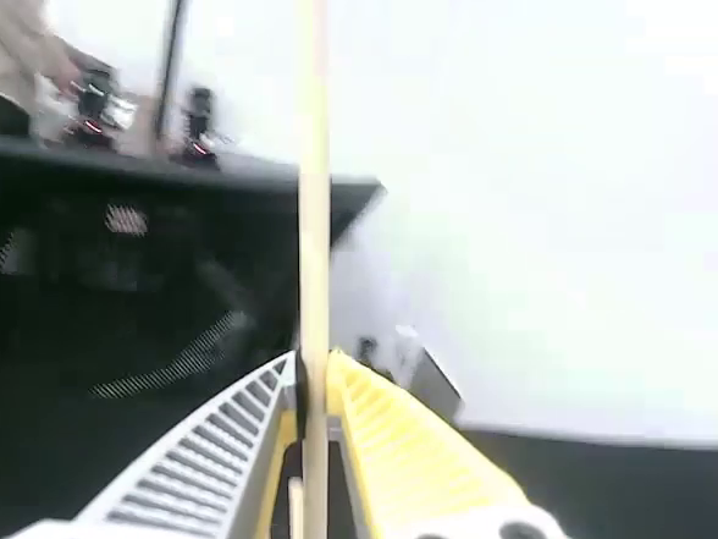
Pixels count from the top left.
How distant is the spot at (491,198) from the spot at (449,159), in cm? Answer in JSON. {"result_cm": 11.9}
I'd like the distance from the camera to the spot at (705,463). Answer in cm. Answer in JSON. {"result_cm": 70.1}
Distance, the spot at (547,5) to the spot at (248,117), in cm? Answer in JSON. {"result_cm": 73.6}
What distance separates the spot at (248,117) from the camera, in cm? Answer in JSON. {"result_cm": 136.6}
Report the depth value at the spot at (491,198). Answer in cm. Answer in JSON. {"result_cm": 110.6}
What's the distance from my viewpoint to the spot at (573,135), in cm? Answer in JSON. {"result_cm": 95.6}
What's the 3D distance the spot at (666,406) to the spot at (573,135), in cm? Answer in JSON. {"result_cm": 46.3}
